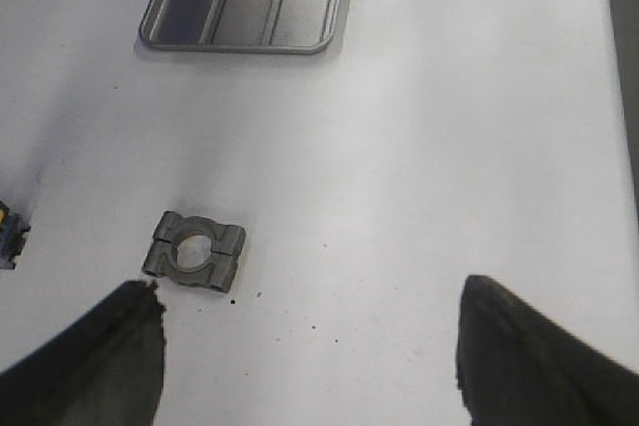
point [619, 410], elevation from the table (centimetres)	24.1
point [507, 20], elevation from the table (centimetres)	0.0
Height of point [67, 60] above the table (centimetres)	0.0
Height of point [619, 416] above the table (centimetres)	24.2
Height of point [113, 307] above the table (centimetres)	22.7
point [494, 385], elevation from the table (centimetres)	21.3
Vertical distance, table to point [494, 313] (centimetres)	21.8
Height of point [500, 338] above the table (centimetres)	21.9
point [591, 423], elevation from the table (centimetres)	23.7
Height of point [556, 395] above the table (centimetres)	23.2
